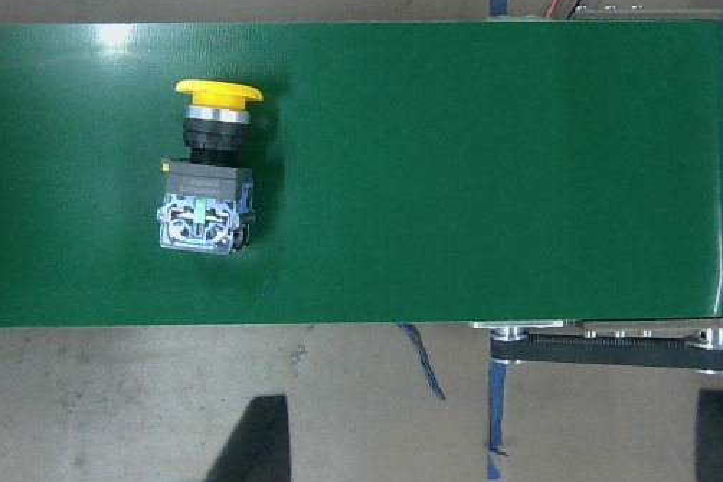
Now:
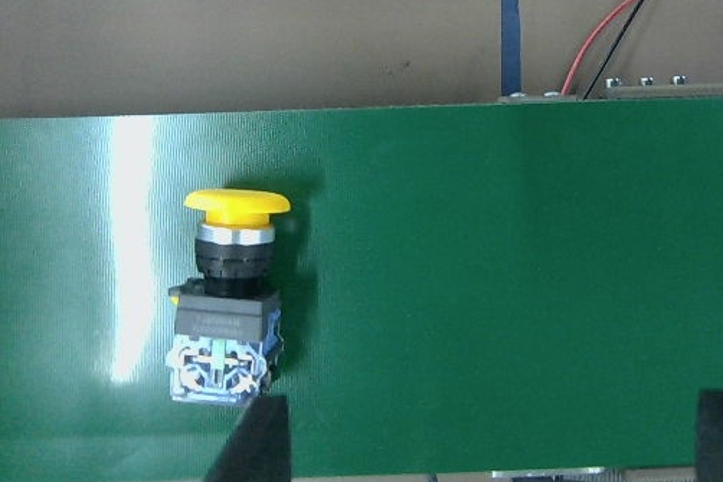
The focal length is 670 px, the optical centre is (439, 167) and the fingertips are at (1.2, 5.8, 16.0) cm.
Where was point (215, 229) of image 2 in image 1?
[200, 108]
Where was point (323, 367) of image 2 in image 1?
[289, 235]
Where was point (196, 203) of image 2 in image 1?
[185, 87]
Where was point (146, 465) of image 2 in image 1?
[136, 304]
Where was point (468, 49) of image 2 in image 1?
out of view
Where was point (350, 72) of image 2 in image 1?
[359, 6]
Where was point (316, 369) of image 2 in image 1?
[282, 237]
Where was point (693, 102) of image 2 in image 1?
[644, 24]
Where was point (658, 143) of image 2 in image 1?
[615, 56]
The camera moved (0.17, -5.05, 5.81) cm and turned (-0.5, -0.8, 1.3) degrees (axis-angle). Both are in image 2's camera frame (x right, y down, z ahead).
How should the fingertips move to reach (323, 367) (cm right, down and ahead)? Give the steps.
In image 1: (289, 235)
Lens distortion: small
Corrected for the turn = (289, 235) rotated by (0.5, 0.8, -1.3) degrees = (300, 232)
Disparity in y = 232 − 367 = -135 px
Pixels from centre = 232 − 167 = 65 px
Depth = (focal length × move down − pixels from centre × move ahead) ÷ disparity = (670 × (-5.05) − 65 × 5.81) ÷ (-135) = (-3383.5 − 377.65) ÷ (-135) = -3761.15 ÷ (-135) = 27.9 cm
Right of the camera = (x − centre x) × depth ÷ focal length = (323 − 439) × 27.9 ÷ 670 = -4.8 cm
Down from the camera = (y − centre y) × depth ÷ focal length = (367 − 167) × 27.9 ÷ 670 = 8.3 cm
Offset = (right, down, depth) − fingertips = (-4.8, 8.3, 27.9) − (1.2, 5.8, 16.0) = (-6.0, 2.5, 11.9) cm
Between the fingers? no
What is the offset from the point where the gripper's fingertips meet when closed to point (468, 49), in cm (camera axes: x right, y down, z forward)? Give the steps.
In image 1: out of view, so can't triangulate
Estimated depth ≈ 35.3 cm
Right of the camera = (x − centre x) × depth ÷ focal length = (468 − 439) × 35.3 ÷ 670 = 1.5 cm
Down from the camera = (y − centre y) × depth ÷ focal length = (49 − 167) × 35.3 ÷ 670 = -6.2 cm
Offset = (right, down, depth) − fingertips = (1.5, -6.2, 35.3) − (1.2, 5.8, 16.0) = (0.3, -12.0, 19.3) cm
Between the fingers? no
